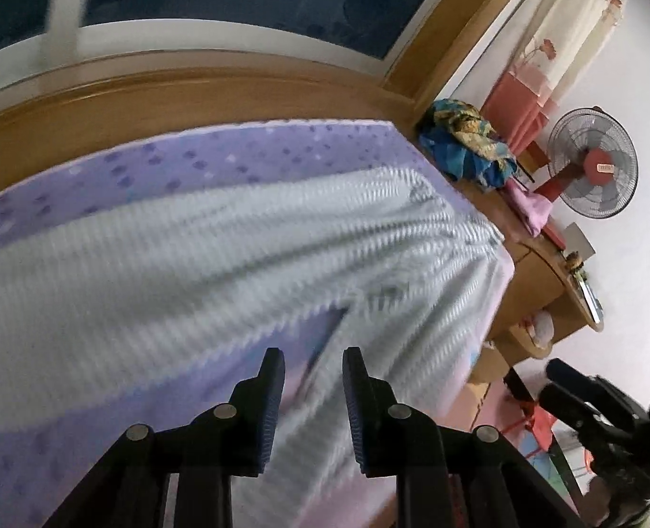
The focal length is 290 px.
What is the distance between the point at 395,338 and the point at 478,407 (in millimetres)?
1503

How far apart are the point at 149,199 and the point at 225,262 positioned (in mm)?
95

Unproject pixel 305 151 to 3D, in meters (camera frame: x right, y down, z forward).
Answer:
(-0.026, -0.154, 0.376)

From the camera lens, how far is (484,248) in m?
0.450

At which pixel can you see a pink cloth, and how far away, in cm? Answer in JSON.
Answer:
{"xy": [532, 208], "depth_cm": 79.1}

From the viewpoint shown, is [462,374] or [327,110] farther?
[327,110]

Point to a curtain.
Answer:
(553,47)

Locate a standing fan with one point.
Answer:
(594,163)

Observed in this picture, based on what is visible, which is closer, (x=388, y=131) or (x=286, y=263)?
(x=286, y=263)

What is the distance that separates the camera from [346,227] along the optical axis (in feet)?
1.062

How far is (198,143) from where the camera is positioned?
28.9cm

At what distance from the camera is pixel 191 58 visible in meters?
0.264

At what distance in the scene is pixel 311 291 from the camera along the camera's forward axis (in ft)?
0.838

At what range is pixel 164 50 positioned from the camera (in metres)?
0.253

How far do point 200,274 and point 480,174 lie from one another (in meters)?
0.745

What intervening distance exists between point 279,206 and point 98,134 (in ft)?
0.691

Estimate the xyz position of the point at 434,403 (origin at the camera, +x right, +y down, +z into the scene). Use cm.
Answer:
(10.5, 13.1, 24.0)

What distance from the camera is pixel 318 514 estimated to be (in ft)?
0.474

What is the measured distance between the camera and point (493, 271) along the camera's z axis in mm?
439

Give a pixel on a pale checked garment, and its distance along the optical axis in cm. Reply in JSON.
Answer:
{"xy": [221, 256], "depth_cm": 23.1}
